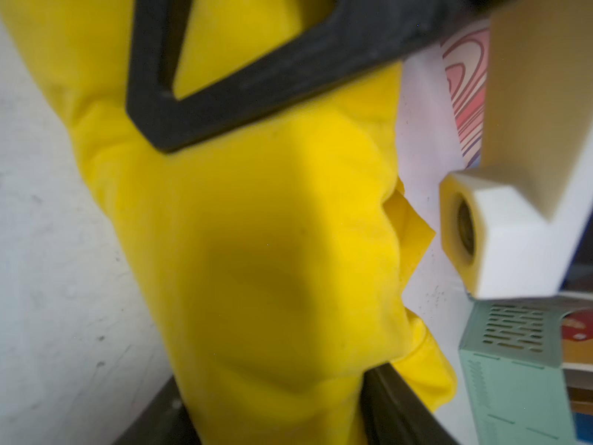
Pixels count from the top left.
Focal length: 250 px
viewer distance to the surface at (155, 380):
9cm.
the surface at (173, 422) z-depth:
7cm.
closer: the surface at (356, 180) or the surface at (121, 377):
The surface at (356, 180).
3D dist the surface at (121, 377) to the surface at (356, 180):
10cm.
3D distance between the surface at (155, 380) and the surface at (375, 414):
8cm.
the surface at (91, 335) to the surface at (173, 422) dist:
4cm.
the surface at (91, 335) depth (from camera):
8cm.
